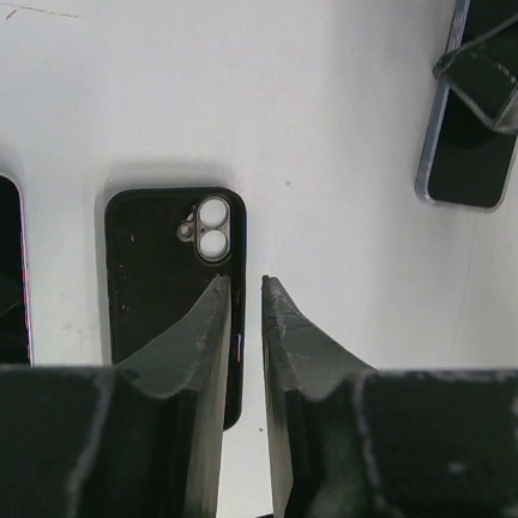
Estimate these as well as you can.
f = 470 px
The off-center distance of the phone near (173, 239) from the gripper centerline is 4.0 cm left.
